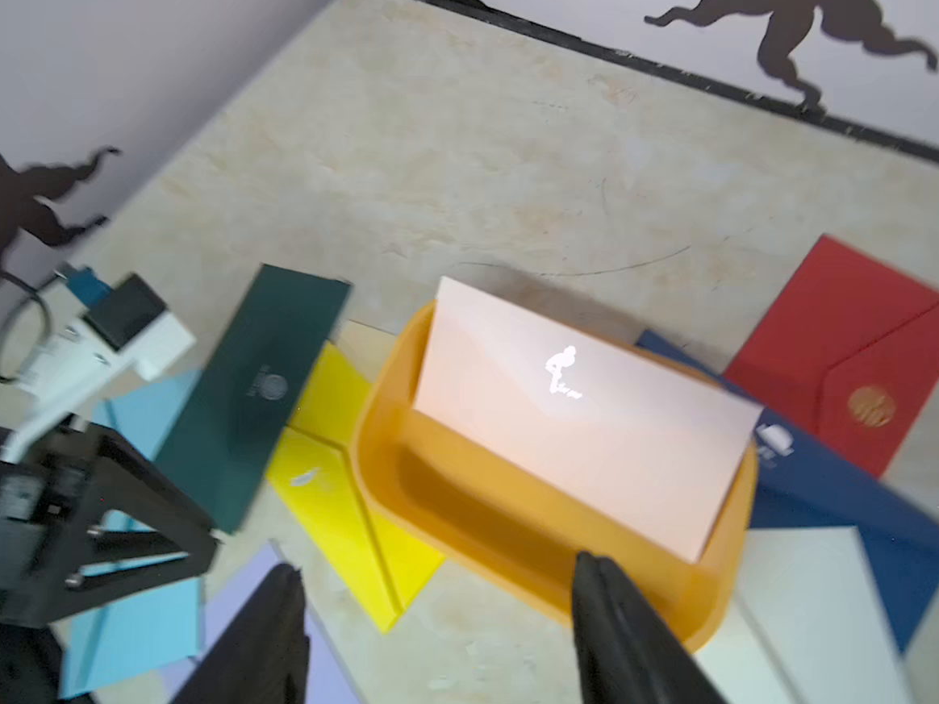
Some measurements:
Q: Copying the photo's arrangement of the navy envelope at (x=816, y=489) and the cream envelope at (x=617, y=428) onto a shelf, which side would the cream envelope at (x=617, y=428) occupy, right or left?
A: left
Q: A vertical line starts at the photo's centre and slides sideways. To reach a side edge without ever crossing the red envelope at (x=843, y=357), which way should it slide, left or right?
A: left
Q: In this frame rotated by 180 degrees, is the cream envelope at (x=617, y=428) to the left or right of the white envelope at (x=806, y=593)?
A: right
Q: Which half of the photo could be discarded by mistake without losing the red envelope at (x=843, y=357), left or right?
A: left
